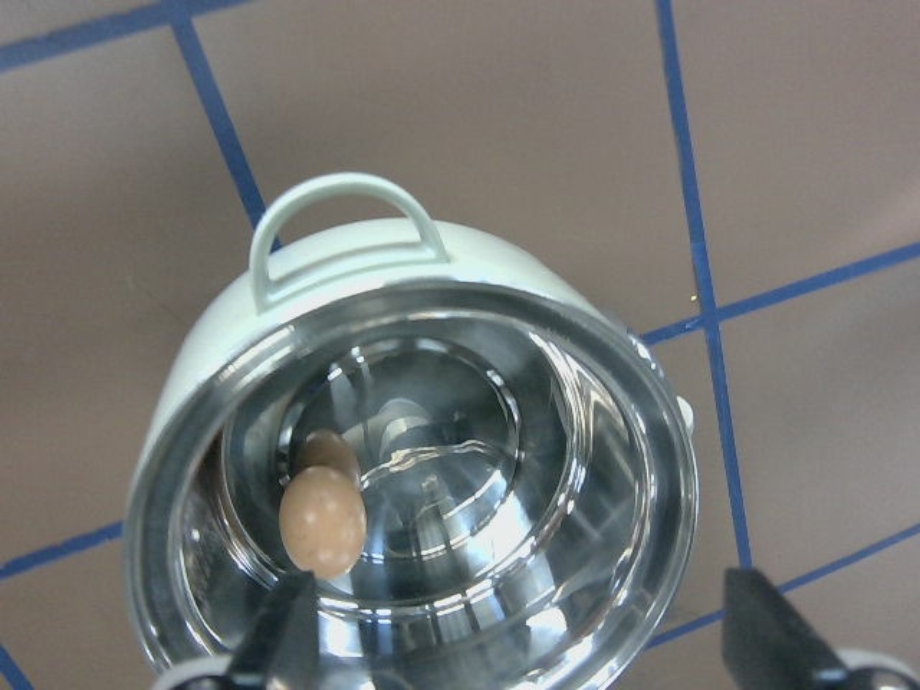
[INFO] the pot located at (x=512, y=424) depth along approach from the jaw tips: 8 inches.
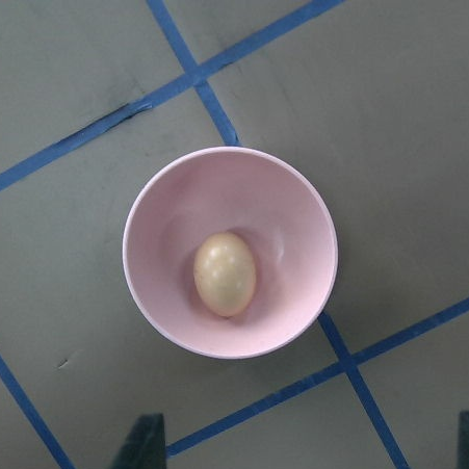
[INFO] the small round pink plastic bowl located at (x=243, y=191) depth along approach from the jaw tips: 7 inches.
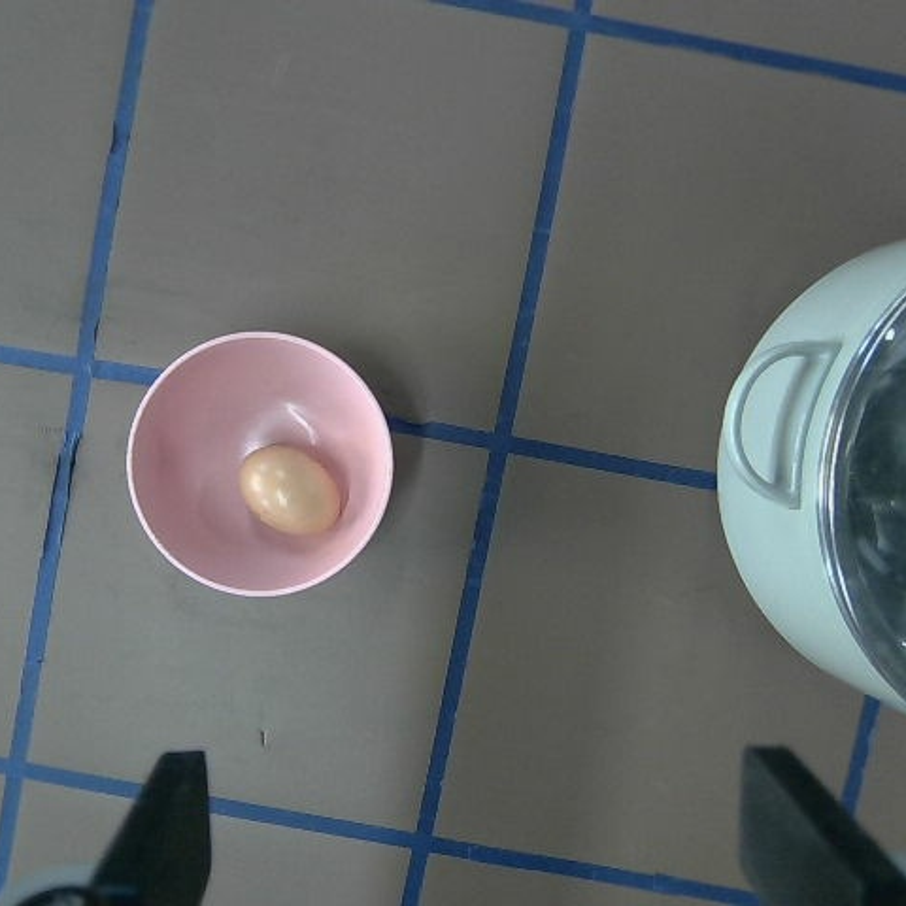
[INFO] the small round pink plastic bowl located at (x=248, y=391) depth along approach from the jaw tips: 13 inches.
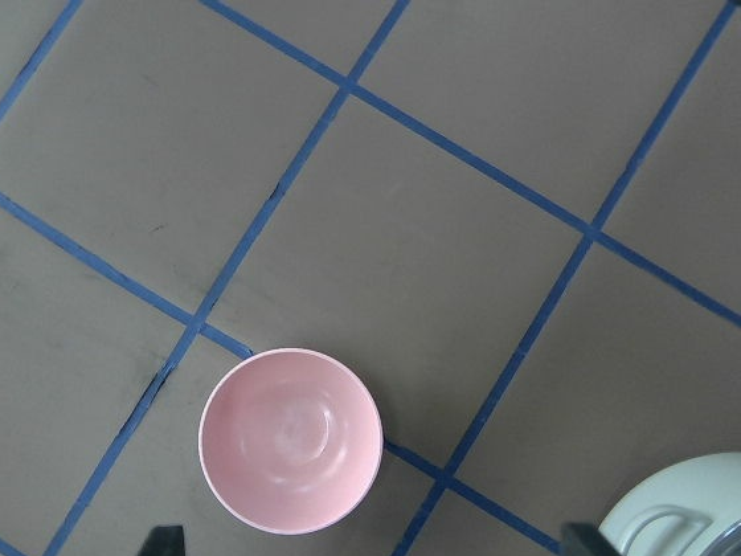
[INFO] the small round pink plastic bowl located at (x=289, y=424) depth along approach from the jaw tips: 13 inches.
